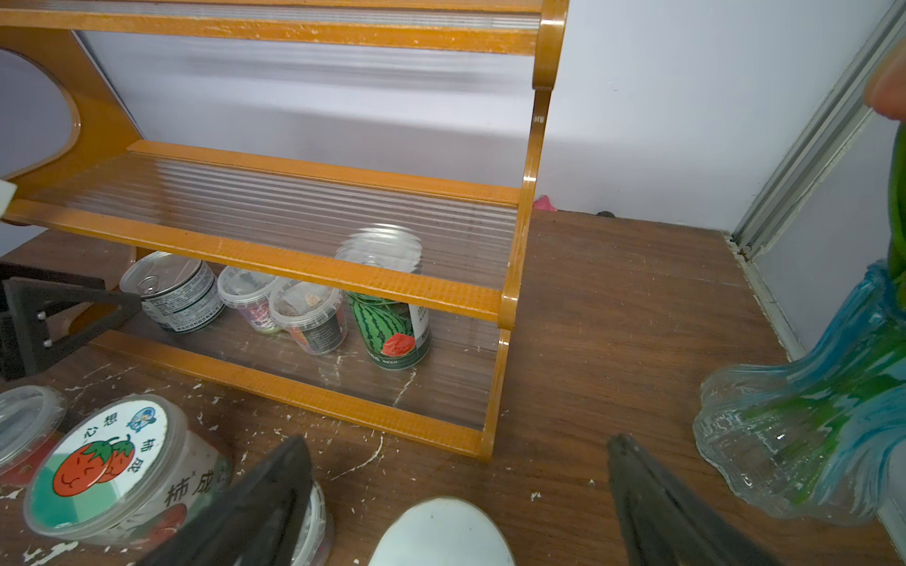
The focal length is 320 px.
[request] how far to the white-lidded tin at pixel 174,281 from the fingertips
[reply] 391 millimeters
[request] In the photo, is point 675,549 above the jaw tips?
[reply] Nope
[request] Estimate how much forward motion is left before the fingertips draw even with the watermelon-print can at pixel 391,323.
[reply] 175 millimeters
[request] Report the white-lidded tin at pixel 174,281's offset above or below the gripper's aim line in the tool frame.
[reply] Down 70 millimeters
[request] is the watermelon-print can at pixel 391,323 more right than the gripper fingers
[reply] Nope
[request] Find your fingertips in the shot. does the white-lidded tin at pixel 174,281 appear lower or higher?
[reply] Higher
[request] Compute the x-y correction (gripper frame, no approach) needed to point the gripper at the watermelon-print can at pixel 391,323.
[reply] Left 59 millimeters and down 76 millimeters
